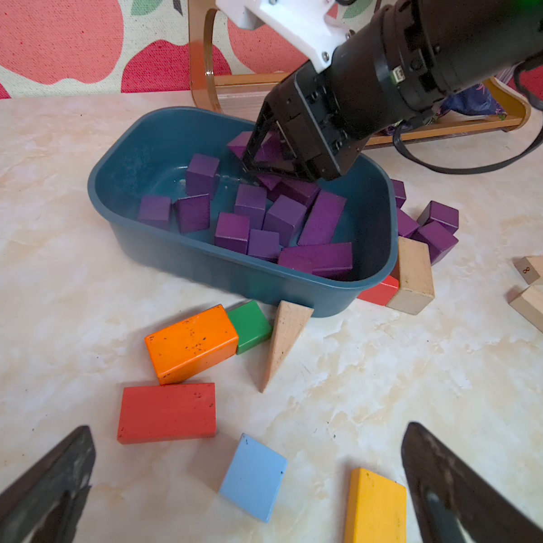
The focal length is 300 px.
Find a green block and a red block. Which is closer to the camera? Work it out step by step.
Green block: pixel (250, 327), depth ~ 23.2 cm
Red block: pixel (165, 413), depth ~ 19.2 cm
Depths: 19.2 < 23.2
Closer: red block
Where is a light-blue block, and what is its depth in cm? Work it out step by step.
Location: (253, 478)
Opposite edges: (229, 467), (280, 488)
Size in pixels = sqrt((280 - 229)**2 + (488 - 467)**2) = 55 px
Physical size ~ 2.9 cm
Depth = focal length * physical size / size in pixels = 300 * 2.9 / 55 = 15.8 cm
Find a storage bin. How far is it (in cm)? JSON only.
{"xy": [191, 263], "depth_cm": 23.9}
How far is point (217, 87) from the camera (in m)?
0.445
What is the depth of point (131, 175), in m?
0.288
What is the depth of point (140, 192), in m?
0.306
